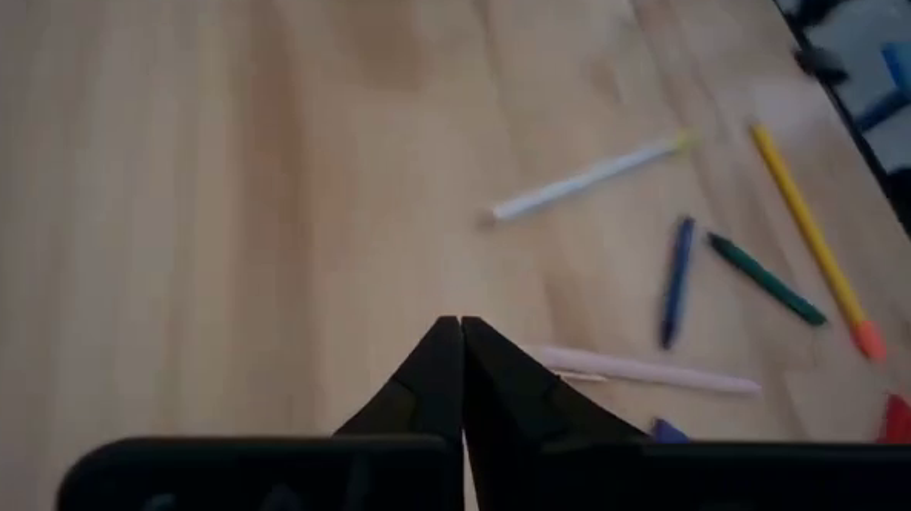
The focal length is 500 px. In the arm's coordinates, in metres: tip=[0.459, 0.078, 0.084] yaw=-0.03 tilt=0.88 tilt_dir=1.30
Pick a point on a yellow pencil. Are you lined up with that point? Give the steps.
Yellow pencil: at (868, 339)
Where the gripper would land if lowered vertically: (382, 421)
Error right in the image: about 0.303 m
Error up in the image: about 0.065 m
Image right, in the arm's axes = (cos(yaw), sin(yaw)) = (cos(-0.03), sin(-0.03)) = (1.000, -0.030)
Image up, in the arm's axes = (-sin(yaw), cos(yaw)) = (0.030, 1.000)
Move = error right * image right + error up * image up = 0.303 * (1.000, -0.030) + 0.065 * (0.030, 1.000) = (0.305, 0.056) m
Goal = tip + move = (0.459, 0.078) + (0.305, 0.056) = (0.764, 0.134) m
Length of the move = sqrt(0.305^2 + 0.056^2) = 0.310 m
Lined up (within 0.02 m)? 0.310 >= 0.02, so no
